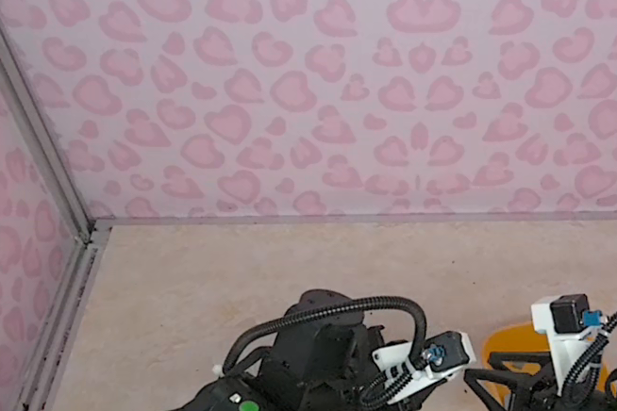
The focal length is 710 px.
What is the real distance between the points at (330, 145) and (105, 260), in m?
0.43
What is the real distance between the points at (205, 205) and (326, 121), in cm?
28.6
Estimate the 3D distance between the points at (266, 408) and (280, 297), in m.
0.58
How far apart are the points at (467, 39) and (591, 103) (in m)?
0.23
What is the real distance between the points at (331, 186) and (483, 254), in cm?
28.5
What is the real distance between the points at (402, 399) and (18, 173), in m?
0.78
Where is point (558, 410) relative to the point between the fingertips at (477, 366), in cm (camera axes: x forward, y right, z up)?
-8.1, 6.5, -3.2
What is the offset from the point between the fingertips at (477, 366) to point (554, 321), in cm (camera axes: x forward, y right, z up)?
-8.9, 6.0, 5.3
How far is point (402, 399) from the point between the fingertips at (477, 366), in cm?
12.4
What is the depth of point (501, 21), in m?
1.00
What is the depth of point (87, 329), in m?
1.10
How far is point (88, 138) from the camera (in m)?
1.13
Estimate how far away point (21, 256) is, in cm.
109.8
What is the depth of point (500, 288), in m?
1.14
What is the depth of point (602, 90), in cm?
108.3
